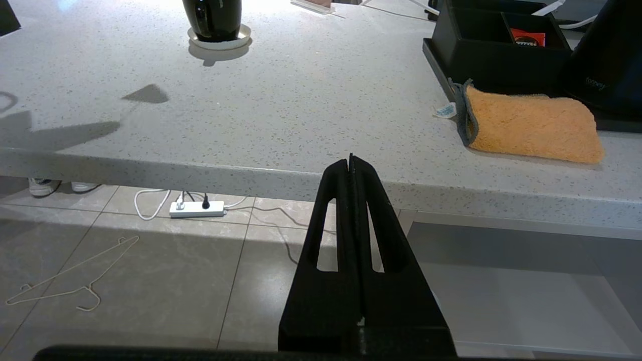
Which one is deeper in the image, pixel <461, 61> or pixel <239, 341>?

pixel <239, 341>

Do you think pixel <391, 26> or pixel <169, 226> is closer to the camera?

pixel <391, 26>

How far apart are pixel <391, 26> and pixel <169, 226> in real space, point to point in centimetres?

110

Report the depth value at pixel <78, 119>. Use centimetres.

35

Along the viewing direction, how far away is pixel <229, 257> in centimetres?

121

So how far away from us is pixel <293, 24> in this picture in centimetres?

57

